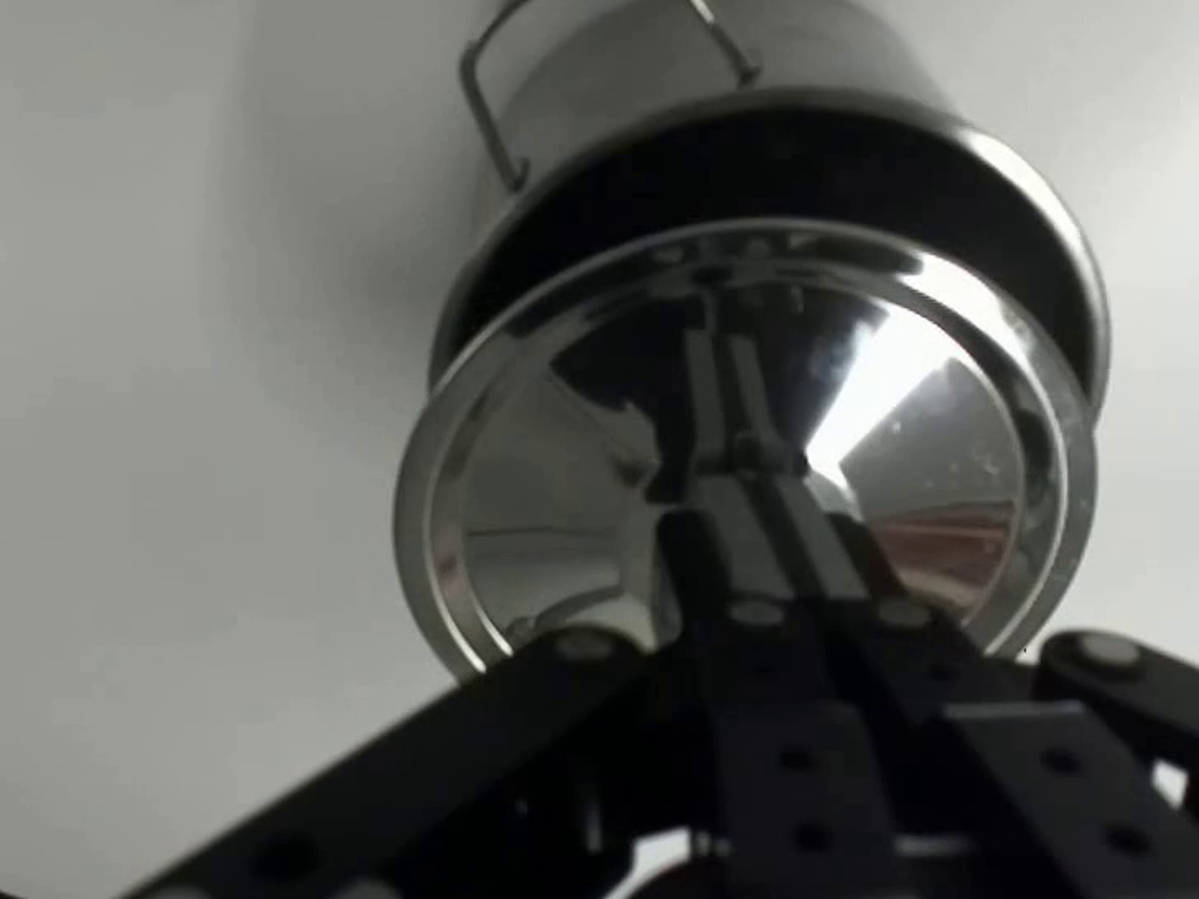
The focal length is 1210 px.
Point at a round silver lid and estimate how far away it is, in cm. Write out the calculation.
Position in the image: (903, 382)
Edge pixels: (405, 456), (1090, 426)
Size in pixels = √((1090 - 405)² + (456 - 426)²) = 686 px
Actual size ≈ 10.1 cm
Distance = focal length × actual size / size in pixels = 1210 × 10.1 / 686 = 17.8 cm
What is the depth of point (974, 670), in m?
0.118
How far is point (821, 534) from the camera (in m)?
0.150
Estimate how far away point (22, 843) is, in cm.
35.4
